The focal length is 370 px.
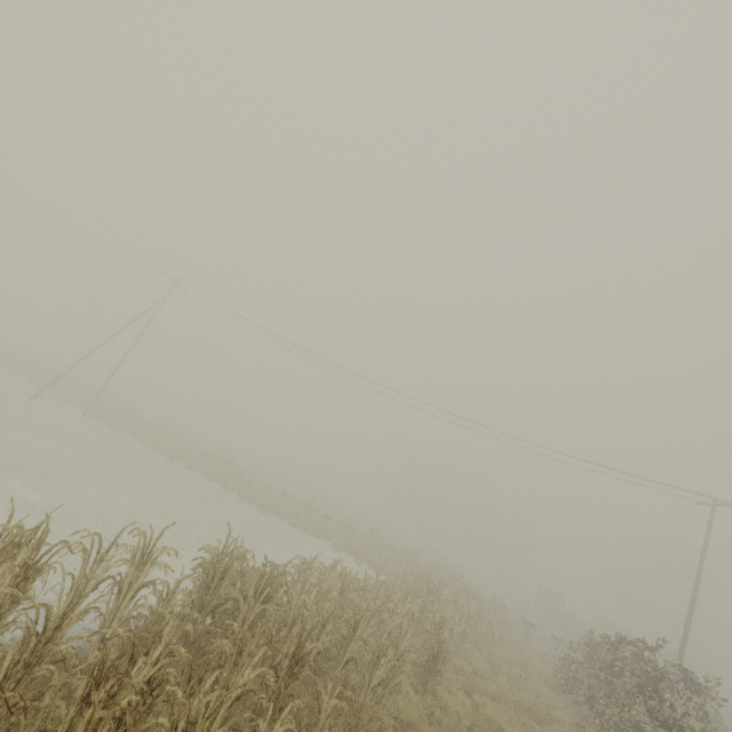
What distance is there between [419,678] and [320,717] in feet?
16.2

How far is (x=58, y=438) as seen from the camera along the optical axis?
19.6 m

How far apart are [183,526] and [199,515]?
306 centimetres

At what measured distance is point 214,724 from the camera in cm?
479

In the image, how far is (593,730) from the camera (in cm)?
1186

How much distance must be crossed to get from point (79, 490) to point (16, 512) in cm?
441

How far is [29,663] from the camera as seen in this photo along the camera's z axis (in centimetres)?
357

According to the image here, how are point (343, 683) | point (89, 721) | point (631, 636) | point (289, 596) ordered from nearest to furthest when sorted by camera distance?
point (89, 721)
point (343, 683)
point (289, 596)
point (631, 636)

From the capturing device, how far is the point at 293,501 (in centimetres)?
2980

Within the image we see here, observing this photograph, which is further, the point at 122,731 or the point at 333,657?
the point at 333,657

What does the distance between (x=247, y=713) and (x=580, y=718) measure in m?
14.0

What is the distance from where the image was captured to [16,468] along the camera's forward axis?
42.1 feet

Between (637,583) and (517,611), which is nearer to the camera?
(517,611)

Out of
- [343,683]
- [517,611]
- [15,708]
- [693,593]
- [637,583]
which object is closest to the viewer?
[15,708]

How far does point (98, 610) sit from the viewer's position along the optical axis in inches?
234

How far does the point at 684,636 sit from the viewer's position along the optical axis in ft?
65.1

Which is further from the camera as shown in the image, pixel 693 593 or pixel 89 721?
pixel 693 593
